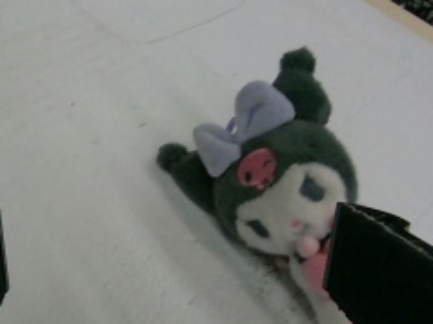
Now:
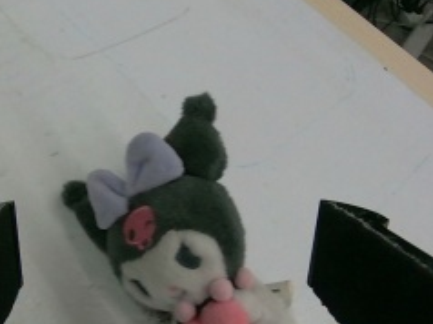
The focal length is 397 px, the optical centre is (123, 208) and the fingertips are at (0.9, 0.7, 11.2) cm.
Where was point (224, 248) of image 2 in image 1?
[345, 181]
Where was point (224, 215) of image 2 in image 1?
[340, 152]
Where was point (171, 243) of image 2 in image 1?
[296, 175]
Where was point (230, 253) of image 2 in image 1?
[349, 187]
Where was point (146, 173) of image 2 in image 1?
[258, 118]
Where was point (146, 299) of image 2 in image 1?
[262, 241]
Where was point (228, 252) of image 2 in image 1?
[348, 185]
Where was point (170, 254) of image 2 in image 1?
[295, 187]
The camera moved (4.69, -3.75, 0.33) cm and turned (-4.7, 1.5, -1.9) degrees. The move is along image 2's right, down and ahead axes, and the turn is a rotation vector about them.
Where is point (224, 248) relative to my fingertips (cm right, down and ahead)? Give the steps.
Same point in image 1: (345, 181)
Lens distortion: small
Without the rotation = (345, 181) rotated by (4.7, -1.5, 1.9) degrees = (335, 156)
Shift in x = 335 - 224 = 111 px
Pixels from centre = 335 - 123 = 212 px
Depth = (focal length * move right - pixels from centre * move ahead) / shift = (397 * 4.69 - 212 * 0.33) / 111 = (1861.93 - 69.96) / 111 = 1791.97 / 111 = 16.1 cm
Right of the camera = (x - centre x) * depth / focal length = (224 - 123) * 16.1 / 397 = 4.1 cm
Down from the camera = (y - centre y) * depth / focal length = (248 - 208) * 16.1 / 397 = 1.6 cm
Offset = (right, down, depth) - fingertips = (4.1, 1.6, 16.1) - (0.9, 0.7, 11.2) = (3.2, 0.9, 4.9) cm
If I closed now, would that point be between the fingertips? no
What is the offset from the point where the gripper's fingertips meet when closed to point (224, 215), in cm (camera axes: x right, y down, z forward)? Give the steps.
Same point in image 1: (340, 152)
Lens distortion: small
Without the rotation = (340, 152) rotated by (4.7, -1.5, 1.9) degrees = (332, 126)
Shift in x = 332 - 224 = 108 px
Pixels from centre = 332 - 123 = 209 px
Depth = (focal length * move right - pixels from centre * move ahead) / shift = (397 * 4.69 - 209 * 0.33) / 108 = (1861.93 - 68.97) / 108 = 1792.96 / 108 = 16.6 cm
Right of the camera = (x - centre x) * depth / focal length = (224 - 123) * 16.6 / 397 = 4.2 cm
Down from the camera = (y - centre y) * depth / focal length = (215 - 208) * 16.6 / 397 = 0.3 cm
Offset = (right, down, depth) - fingertips = (4.2, 0.3, 16.6) - (0.9, 0.7, 11.2) = (3.3, -0.4, 5.4) cm
If I closed now, would that point be between the fingertips? no
